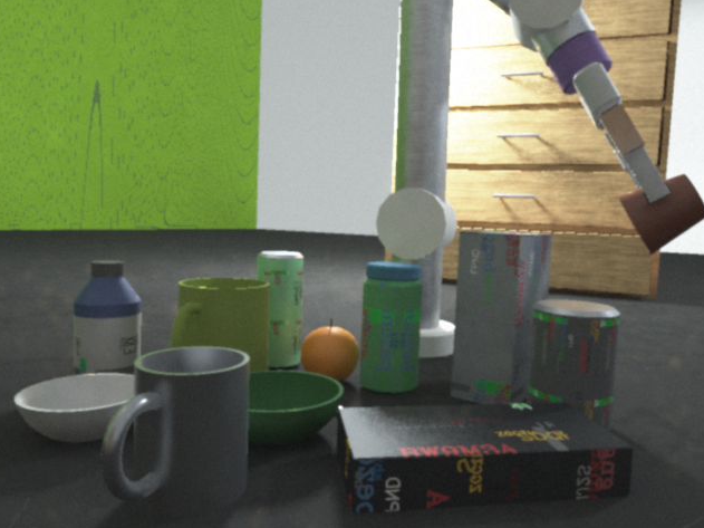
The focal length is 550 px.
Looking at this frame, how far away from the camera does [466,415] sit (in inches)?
16.23

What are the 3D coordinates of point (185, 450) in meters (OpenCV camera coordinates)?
(-0.097, 0.109, 0.331)

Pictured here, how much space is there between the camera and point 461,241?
1.798 ft

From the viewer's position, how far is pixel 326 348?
0.58 meters

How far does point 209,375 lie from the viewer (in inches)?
13.04

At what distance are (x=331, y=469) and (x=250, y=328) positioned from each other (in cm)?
20.2

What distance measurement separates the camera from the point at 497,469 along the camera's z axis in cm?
34.9

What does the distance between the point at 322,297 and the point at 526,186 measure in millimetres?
682

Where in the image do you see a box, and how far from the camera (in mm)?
[497,313], 529 mm

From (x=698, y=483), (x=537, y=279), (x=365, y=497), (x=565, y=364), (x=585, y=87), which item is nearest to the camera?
(x=365, y=497)

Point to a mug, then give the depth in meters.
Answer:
[224, 317], 0.547 meters

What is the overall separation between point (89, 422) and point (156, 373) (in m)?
0.13

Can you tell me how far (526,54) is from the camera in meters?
1.49

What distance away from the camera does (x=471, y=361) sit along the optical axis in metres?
0.55

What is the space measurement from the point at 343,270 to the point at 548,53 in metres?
1.21

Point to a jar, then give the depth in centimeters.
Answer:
(391, 328), 55.1 centimeters

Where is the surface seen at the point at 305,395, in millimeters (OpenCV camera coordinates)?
(-42, 118, 499)

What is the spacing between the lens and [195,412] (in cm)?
33.0

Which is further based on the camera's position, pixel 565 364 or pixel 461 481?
pixel 565 364

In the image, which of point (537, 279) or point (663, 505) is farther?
point (537, 279)

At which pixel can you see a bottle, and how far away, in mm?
(106, 323), 539 mm
